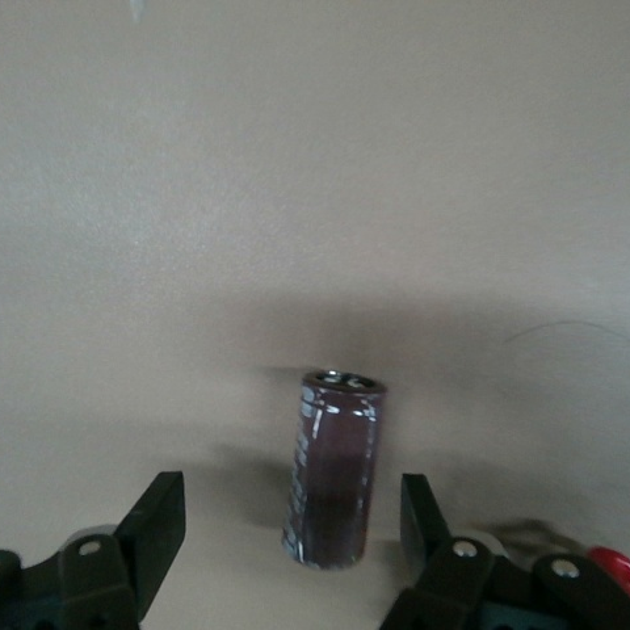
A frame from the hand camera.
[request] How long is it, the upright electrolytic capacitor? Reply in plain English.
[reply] At its longest, the upright electrolytic capacitor measures roughly 2.6 inches.
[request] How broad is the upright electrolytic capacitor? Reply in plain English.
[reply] The upright electrolytic capacitor is roughly 1.1 inches across.
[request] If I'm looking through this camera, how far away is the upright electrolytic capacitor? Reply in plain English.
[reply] Along the camera's viewing axis, the upright electrolytic capacitor is 6.6 inches out.
